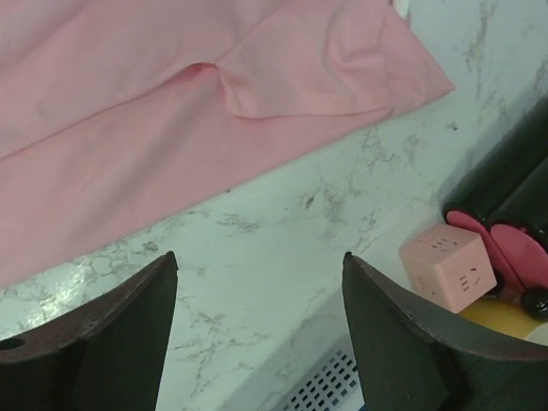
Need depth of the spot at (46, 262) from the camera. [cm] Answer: I'd say 32.5 centimetres.
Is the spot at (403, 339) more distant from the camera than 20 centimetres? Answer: No
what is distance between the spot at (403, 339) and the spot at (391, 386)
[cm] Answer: Roughly 1.6 centimetres.
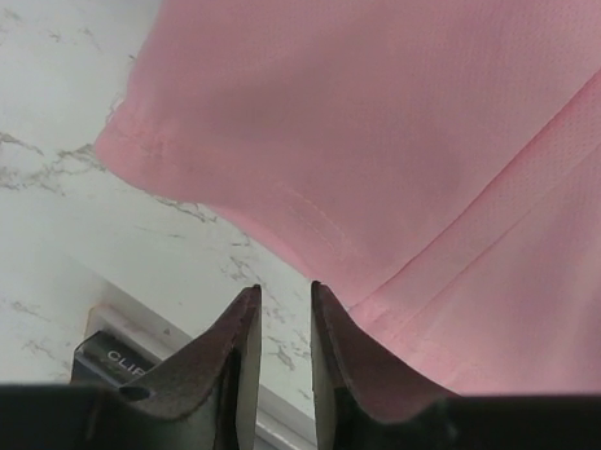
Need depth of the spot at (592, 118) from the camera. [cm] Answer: I'd say 15.4 centimetres.
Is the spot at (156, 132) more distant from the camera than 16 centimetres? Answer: Yes
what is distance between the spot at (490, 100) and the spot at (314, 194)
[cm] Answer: Roughly 7.0 centimetres.
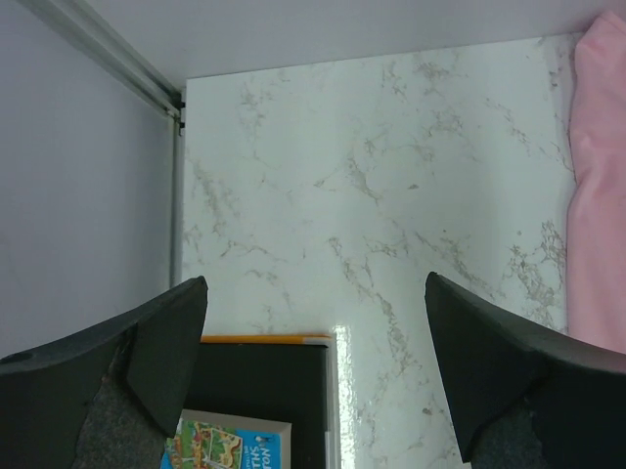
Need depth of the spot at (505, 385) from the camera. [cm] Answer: I'd say 8.6 centimetres.
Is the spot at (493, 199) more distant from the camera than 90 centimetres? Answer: No
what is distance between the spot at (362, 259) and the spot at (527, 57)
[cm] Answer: Roughly 30.7 centimetres.
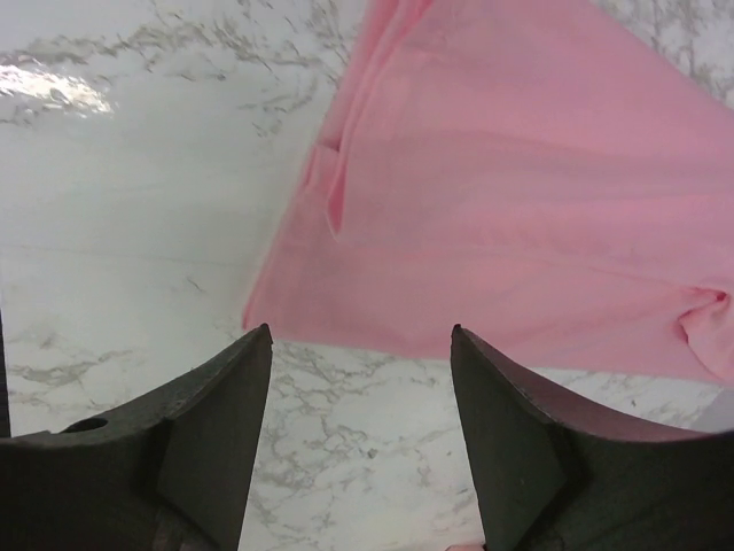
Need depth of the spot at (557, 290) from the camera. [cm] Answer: I'd say 30.8 centimetres.
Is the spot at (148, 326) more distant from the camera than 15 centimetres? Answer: Yes
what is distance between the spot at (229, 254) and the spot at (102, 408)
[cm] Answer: Roughly 11.5 centimetres.
